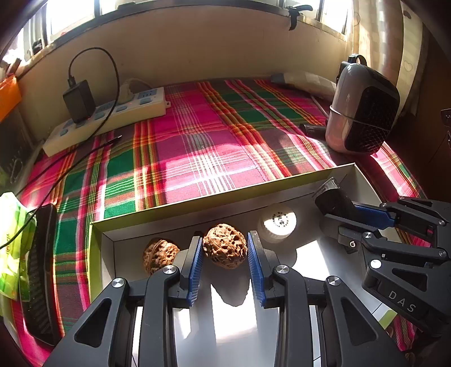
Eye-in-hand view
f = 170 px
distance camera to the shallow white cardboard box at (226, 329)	9.1cm
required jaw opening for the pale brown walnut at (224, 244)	2.9cm
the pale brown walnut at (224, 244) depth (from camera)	10.2cm
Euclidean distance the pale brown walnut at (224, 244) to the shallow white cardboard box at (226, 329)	6.3cm
